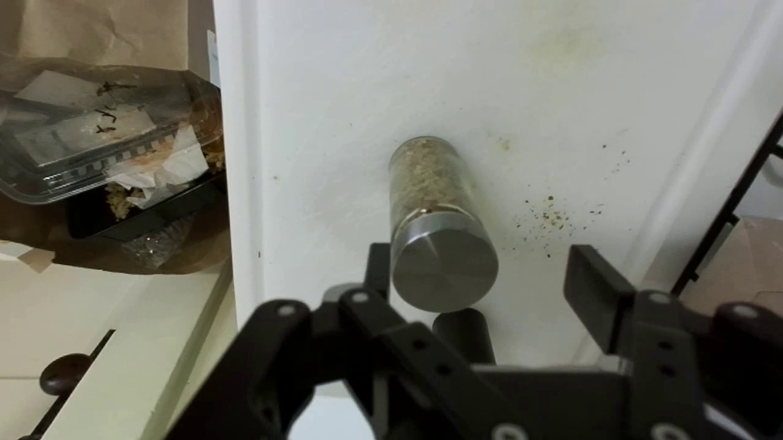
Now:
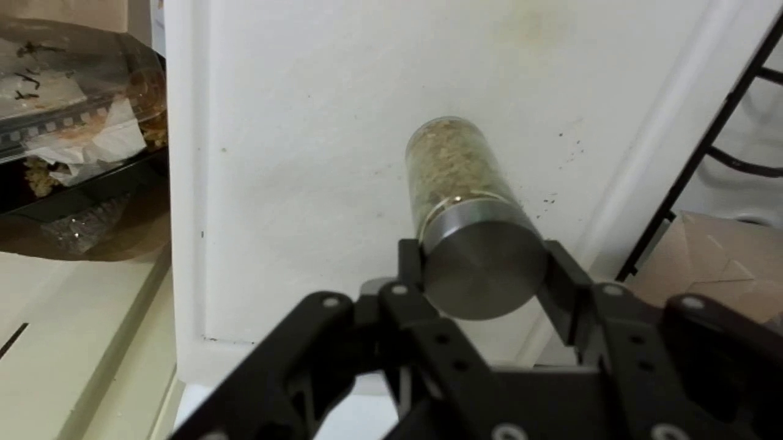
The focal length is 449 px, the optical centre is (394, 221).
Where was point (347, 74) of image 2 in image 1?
[386, 102]
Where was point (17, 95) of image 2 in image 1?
[98, 129]
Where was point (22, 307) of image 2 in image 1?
[108, 316]
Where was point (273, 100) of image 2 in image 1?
[318, 130]
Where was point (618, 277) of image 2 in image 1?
[677, 283]
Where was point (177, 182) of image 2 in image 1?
[235, 208]
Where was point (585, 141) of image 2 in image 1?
[631, 151]
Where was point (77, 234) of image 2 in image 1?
[152, 251]
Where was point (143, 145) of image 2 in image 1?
[206, 167]
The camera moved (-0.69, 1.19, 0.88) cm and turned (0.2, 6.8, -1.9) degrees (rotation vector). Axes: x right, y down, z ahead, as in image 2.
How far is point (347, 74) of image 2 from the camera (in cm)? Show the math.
In image 1: (386, 102)
Lens distortion: small
Corrected for the turn = (386, 102) rotated by (-0.2, -6.8, 1.9) degrees = (336, 102)
Disparity in y = 102 - 74 = 28 px
Pixels from centre = 102 - 221 = -119 px
Depth = (focal length × move down - pixels from centre × move ahead) / disparity = (449 × 1.19 - (-119) × 0.88) / 28 = (534.31 - (-104.72)) / 28 = 639.03 / 28 = 22.8 cm
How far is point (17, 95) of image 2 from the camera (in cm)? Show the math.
In image 1: (98, 129)
Lens distortion: small
Corrected for the turn = (98, 129) rotated by (-0.2, -6.8, 1.9) degrees = (19, 111)
Disparity in y = 111 - 95 = 16 px
Pixels from centre = 111 - 221 = -110 px
Depth = (focal length × move down - pixels from centre × move ahead) / disparity = (449 × 1.19 - (-110) × 0.88) / 16 = (534.31 - (-96.8)) / 16 = 631.11 / 16 = 39.4 cm
